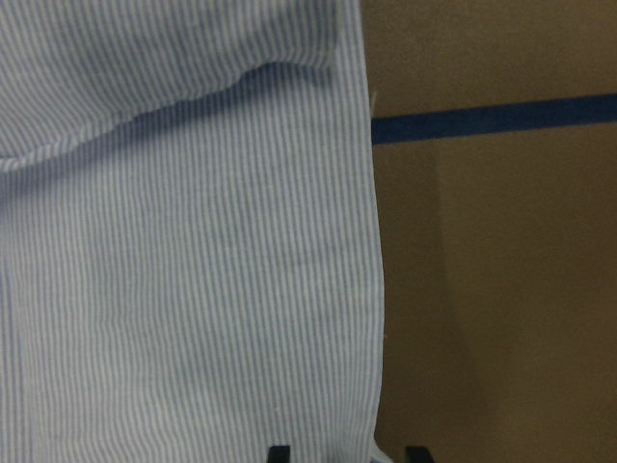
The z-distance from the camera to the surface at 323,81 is 16 centimeters.
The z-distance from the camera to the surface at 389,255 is 18 centimeters.
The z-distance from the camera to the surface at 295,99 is 16 centimeters.
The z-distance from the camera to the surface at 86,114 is 16 centimeters.
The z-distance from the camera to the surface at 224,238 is 17 centimeters.
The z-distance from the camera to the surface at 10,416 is 19 centimeters.
